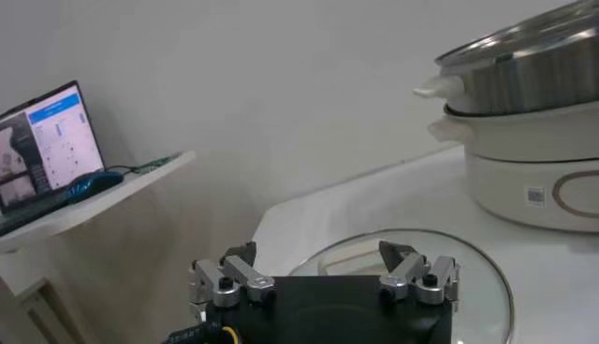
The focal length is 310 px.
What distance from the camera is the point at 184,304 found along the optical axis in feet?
3.13

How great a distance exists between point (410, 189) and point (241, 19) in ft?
1.70

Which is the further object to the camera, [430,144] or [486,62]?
[430,144]

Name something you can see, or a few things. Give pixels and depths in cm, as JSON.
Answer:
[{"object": "steamer", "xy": [524, 64], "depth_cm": 29.0}, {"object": "cover", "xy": [467, 279], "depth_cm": 32.5}, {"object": "laptop", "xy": [51, 140], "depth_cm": 77.3}]

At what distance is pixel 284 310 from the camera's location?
0.15 m

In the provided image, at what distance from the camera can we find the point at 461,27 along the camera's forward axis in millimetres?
633

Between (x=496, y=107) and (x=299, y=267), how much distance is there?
12.97 inches

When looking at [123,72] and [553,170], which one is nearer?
[553,170]

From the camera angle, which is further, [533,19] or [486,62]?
[533,19]

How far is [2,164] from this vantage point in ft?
2.68

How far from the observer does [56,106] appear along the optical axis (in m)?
0.76

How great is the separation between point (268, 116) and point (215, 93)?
5.49 inches

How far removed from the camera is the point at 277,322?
14.1cm

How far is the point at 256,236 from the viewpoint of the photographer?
64.2cm

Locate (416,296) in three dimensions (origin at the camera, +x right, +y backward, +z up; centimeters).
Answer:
(5.8, -15.3, -6.0)

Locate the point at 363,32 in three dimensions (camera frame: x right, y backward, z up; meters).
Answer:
(0.138, -0.662, 0.312)

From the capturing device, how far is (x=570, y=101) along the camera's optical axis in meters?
0.28

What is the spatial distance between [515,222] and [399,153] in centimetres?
37.0
